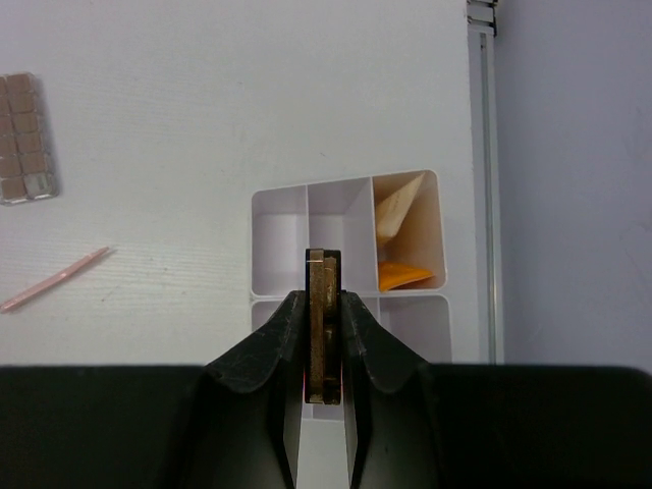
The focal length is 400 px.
Along the camera's viewing axis, the white plastic compartment tray at <280, 239> is 41 centimeters out.
Along the camera's viewing axis, the spot at pixel <369, 304> is 31 centimeters out.
Along the camera's viewing axis, the spot at pixel <44, 341> is 37 centimeters out.
Along the camera's viewing axis, the spot at pixel <365, 138> is 45 centimeters out.
Along the camera's viewing axis, the spot at pixel <303, 345> is 12 centimeters out.
